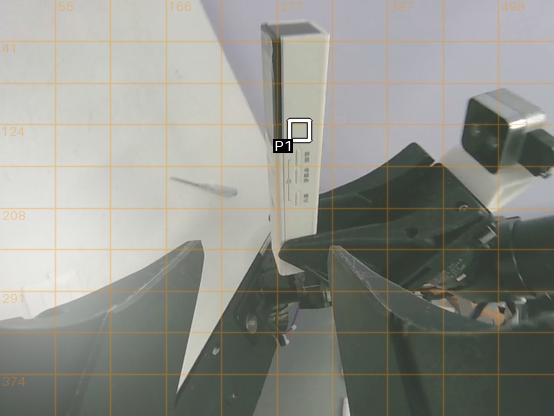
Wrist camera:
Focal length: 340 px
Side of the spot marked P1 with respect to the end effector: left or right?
right
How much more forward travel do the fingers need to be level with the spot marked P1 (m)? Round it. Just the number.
0.05
